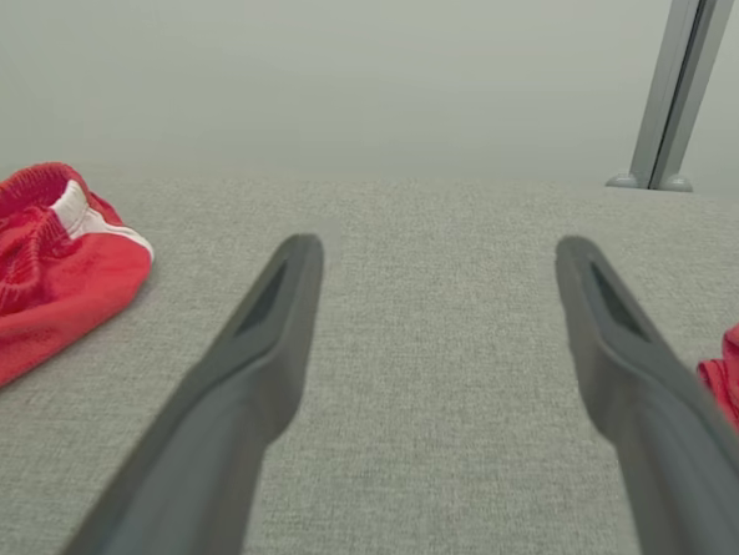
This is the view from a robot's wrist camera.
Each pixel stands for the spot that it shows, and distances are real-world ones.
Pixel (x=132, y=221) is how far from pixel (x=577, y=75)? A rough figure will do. ~0.50 m
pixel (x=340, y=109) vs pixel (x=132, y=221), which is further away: Pixel (x=340, y=109)
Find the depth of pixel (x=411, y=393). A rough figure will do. ~0.26 m
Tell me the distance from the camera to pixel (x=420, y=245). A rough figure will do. ~0.36 m
